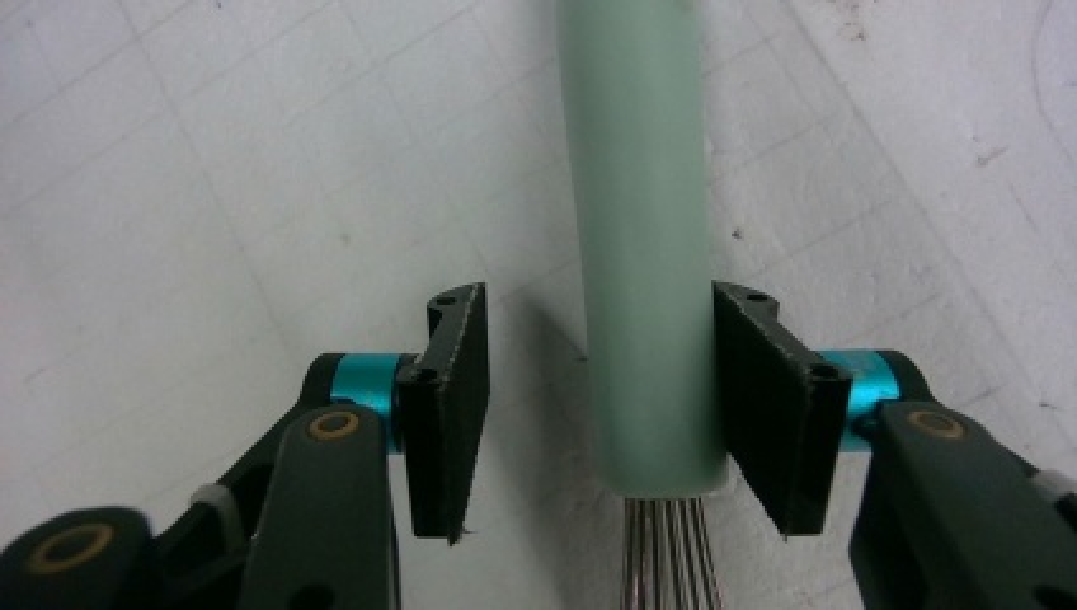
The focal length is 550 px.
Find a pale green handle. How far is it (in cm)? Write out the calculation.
Location: (631, 62)
Endpoints: (581, 251), (708, 243)
Span in pixels = √((708 − 581)² + (251 − 243)²) = 127 px
Physical span ≈ 1.9 cm
Depth = focal length × physical span ÷ span in pixels = 550 × 1.9 ÷ 127 = 8.2 cm
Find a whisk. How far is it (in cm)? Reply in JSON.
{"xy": [671, 580], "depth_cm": 8.9}
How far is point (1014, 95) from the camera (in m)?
0.101
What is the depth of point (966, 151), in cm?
10.2
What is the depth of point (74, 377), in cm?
13.0
